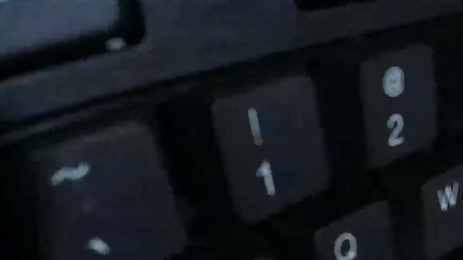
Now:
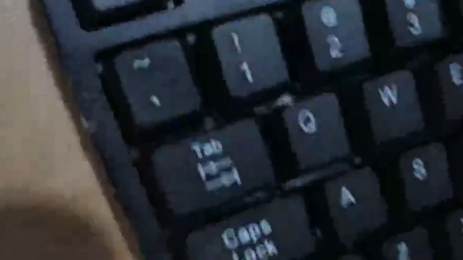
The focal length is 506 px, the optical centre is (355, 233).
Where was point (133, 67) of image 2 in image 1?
moved
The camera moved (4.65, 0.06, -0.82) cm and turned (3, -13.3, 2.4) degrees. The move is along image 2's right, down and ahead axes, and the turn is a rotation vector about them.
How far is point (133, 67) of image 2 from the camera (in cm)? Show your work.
Match in image 1: it moved, so can't triangulate
Estimated depth ≈ 9.5 cm
